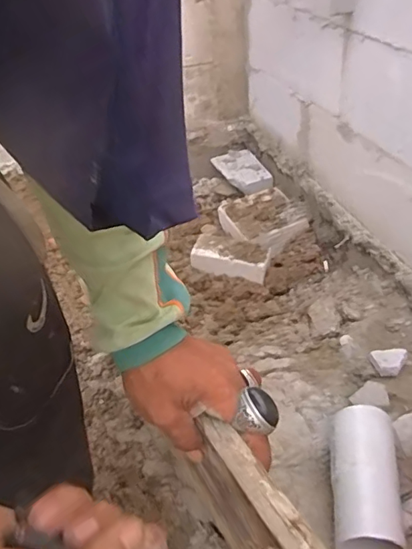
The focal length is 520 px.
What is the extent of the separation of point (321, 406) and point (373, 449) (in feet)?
0.56

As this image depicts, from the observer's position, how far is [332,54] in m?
1.26

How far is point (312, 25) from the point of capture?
1273 millimetres

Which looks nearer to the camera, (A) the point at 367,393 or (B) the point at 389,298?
(A) the point at 367,393

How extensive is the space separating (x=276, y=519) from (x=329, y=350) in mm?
697

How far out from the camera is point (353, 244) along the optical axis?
1.19m

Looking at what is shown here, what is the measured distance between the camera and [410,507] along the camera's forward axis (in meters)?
0.73

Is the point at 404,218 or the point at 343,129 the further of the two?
the point at 343,129

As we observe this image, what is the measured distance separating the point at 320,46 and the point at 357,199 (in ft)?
1.36

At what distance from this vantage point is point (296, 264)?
142.3 cm

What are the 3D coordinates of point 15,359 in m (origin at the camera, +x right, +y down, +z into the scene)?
(-0.169, 0.076, 0.477)

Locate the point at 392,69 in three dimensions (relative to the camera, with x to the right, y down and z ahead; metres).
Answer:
(0.346, -0.382, 0.954)

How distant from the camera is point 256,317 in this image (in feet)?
4.15

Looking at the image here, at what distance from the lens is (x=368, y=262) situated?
1156mm

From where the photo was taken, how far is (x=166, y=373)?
0.41 metres

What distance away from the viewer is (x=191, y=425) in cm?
42.9

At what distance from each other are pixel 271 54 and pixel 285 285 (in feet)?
2.13

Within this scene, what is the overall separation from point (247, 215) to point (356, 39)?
559 millimetres

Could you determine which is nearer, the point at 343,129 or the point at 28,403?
the point at 28,403

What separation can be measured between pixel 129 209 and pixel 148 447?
0.73m

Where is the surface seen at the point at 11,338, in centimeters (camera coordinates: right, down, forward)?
(-17.1, 5.6, 47.1)

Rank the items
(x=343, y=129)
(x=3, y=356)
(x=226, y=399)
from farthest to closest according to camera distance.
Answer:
(x=343, y=129)
(x=3, y=356)
(x=226, y=399)

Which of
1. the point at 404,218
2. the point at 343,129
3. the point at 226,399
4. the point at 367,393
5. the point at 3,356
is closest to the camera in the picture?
the point at 226,399
